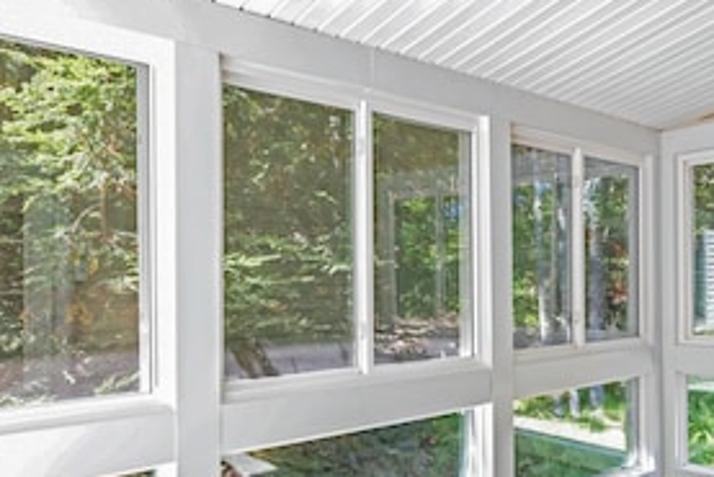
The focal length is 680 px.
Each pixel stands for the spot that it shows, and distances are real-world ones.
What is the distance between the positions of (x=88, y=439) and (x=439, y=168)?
6.78ft

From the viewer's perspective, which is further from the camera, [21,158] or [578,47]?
[578,47]

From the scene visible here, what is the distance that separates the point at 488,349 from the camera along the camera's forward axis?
138 inches

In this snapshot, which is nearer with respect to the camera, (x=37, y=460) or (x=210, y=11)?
(x=37, y=460)

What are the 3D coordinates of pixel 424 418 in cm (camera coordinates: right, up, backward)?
(32, -88, -322)

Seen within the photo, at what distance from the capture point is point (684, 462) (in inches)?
175

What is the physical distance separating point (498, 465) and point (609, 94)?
216 cm

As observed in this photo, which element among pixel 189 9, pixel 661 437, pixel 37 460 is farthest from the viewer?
pixel 661 437

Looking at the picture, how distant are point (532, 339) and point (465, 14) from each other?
1819 mm

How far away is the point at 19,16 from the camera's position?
7.18 ft

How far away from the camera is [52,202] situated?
2244 millimetres

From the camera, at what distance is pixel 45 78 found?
7.51 ft

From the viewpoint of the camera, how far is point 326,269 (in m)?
2.97

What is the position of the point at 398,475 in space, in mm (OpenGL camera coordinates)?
(195, -1137, -3174)

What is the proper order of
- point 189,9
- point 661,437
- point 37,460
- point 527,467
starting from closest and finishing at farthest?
point 37,460 → point 189,9 → point 527,467 → point 661,437

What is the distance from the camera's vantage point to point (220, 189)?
2.56 meters

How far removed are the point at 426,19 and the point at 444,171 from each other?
828 millimetres

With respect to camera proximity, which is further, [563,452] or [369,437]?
[563,452]

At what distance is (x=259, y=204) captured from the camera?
9.02 feet

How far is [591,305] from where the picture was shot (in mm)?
4204

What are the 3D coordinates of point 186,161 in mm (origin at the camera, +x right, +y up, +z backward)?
(-608, 266, -2459)

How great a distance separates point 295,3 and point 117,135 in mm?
837

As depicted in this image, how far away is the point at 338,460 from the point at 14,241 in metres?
1.59
